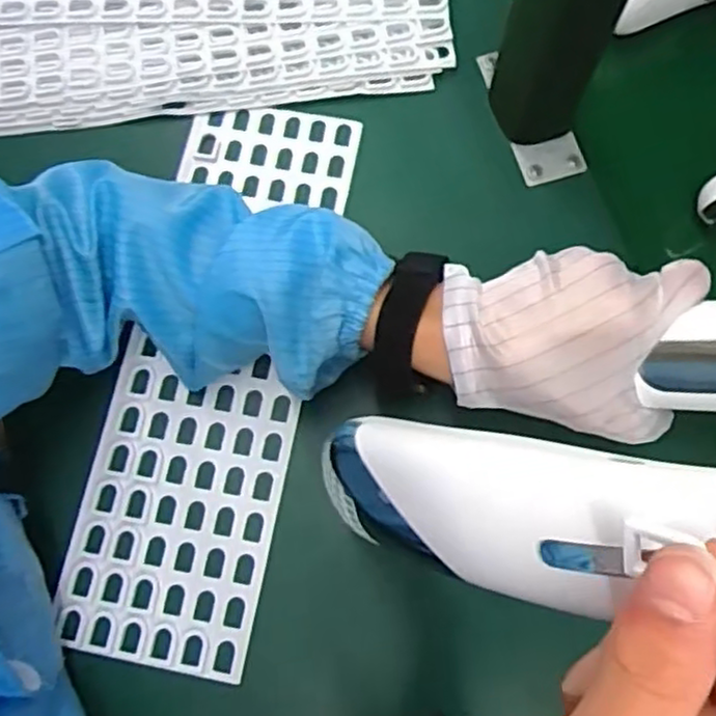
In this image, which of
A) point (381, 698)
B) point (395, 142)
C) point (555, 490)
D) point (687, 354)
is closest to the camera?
point (555, 490)

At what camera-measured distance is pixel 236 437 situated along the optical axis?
414 millimetres

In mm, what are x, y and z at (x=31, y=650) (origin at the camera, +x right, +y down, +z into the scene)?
(-152, 136, 334)

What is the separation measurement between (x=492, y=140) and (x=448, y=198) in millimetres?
46

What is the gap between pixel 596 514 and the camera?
0.192m

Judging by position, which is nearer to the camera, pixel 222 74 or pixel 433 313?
pixel 433 313

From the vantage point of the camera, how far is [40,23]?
47.4cm

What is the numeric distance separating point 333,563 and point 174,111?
0.305 m

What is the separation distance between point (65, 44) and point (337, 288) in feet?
0.929

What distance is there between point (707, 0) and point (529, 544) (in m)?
0.436

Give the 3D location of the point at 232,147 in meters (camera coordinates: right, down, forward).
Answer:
(-0.081, -0.136, 0.464)

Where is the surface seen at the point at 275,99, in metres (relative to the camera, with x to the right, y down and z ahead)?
(-0.054, -0.170, 0.468)

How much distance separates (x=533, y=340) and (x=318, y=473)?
0.160 meters

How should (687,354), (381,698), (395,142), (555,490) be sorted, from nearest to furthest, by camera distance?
(555,490), (687,354), (381,698), (395,142)

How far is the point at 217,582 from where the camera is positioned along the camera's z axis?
39.3 cm

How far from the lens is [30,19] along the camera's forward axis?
0.474m

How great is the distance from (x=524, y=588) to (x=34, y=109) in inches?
16.91

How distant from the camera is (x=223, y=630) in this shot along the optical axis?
0.385 m

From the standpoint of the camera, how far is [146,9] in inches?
18.62

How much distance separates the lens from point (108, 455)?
16.10 inches

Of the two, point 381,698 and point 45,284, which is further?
point 381,698

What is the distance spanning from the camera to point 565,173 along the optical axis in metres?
0.453

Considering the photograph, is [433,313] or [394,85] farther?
[394,85]
